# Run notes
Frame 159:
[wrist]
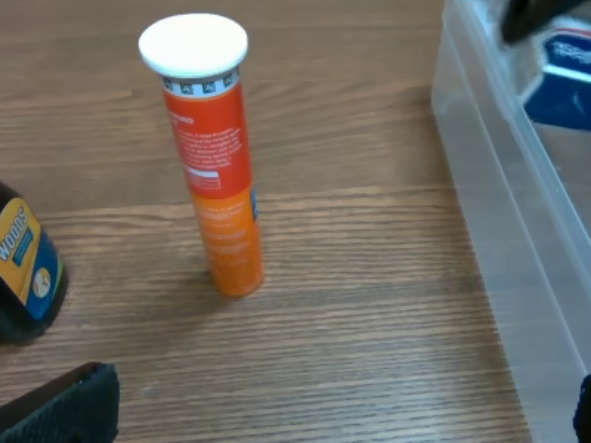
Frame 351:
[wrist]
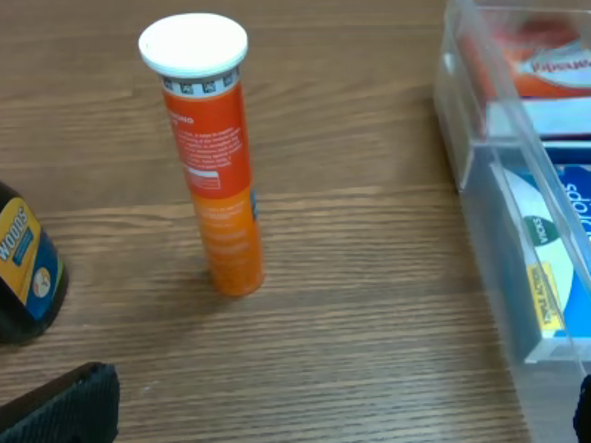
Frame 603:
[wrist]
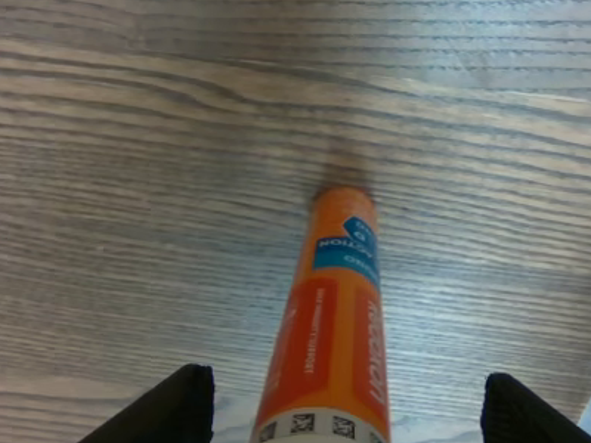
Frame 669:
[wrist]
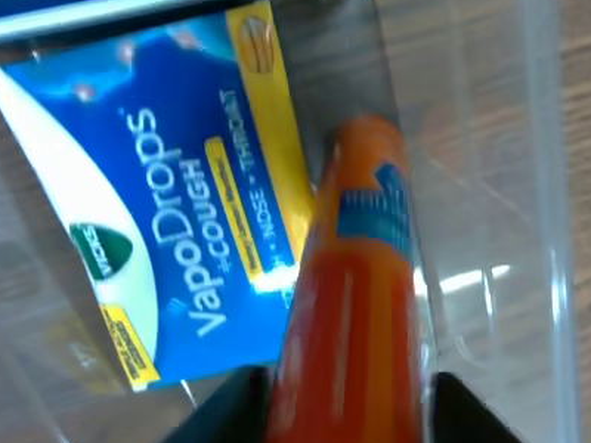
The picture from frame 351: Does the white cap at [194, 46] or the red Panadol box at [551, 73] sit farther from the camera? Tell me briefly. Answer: Probably the red Panadol box.
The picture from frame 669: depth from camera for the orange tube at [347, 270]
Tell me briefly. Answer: 98 mm from the camera.
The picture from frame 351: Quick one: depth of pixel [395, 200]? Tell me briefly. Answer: Maybe 296 mm.
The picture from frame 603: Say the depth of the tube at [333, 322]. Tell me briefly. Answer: I'd estimate 110 mm.
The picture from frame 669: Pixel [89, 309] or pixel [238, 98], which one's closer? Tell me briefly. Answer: Pixel [238, 98] sits closer.
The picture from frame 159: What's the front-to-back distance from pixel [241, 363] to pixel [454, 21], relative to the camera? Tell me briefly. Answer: 50 mm.
